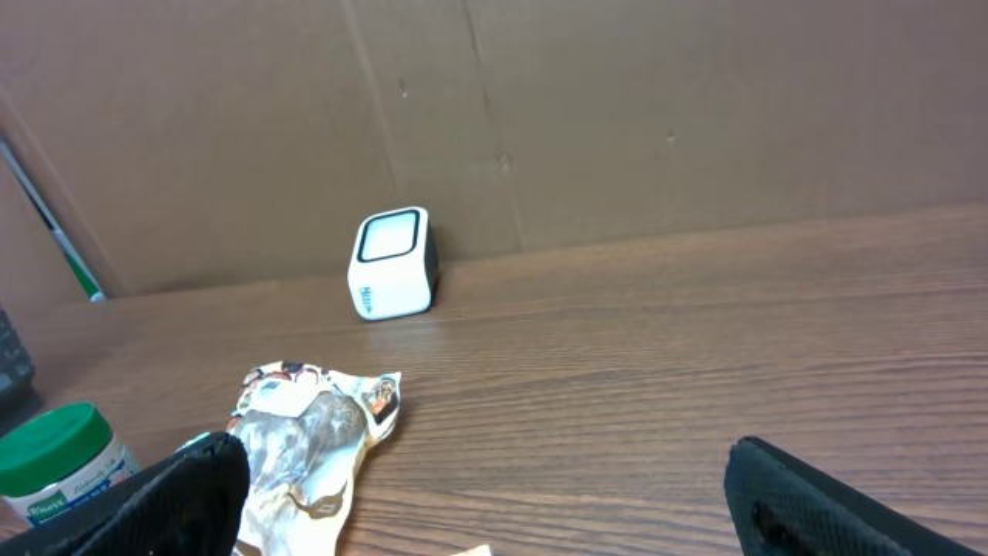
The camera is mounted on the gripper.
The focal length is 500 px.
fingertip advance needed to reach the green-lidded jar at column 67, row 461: 7 inches.
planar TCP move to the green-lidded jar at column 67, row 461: Left: 11 inches, then down: 7 inches.
